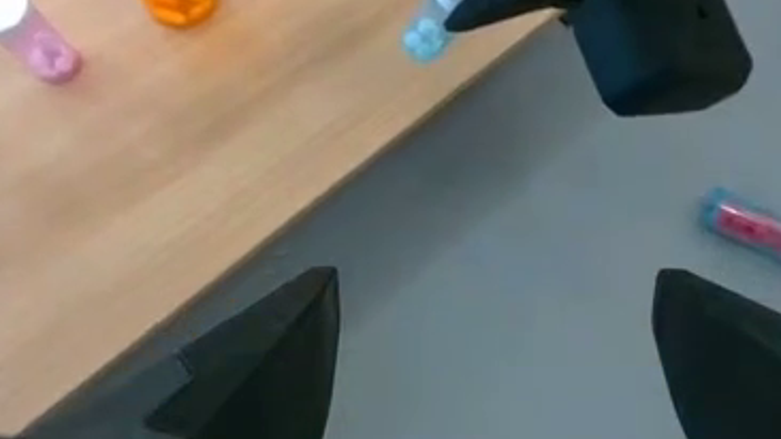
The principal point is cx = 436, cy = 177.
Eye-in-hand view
Q1. I'm trying to figure out where the pink bottle is compared to the tips of the gripper fingers. Can you give me x, y, z in mm? The axes follow the camera: x right, y down, z forward.
A1. (-198, -87, 190)

